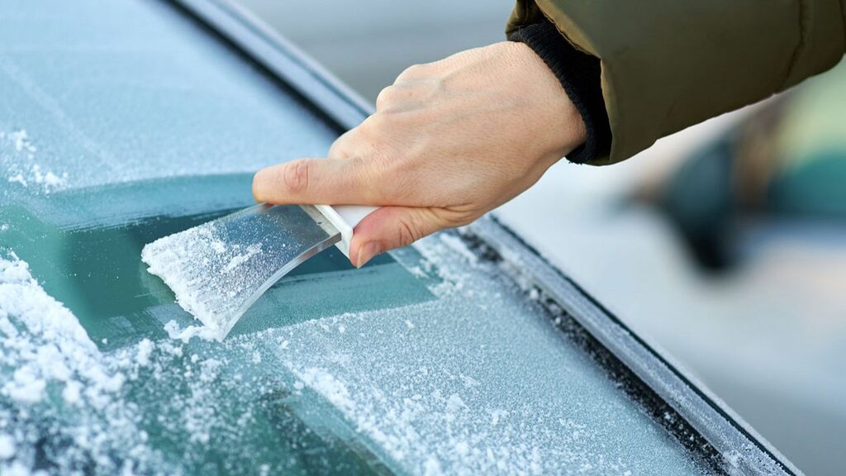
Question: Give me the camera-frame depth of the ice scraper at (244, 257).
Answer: Around 0.647 m.

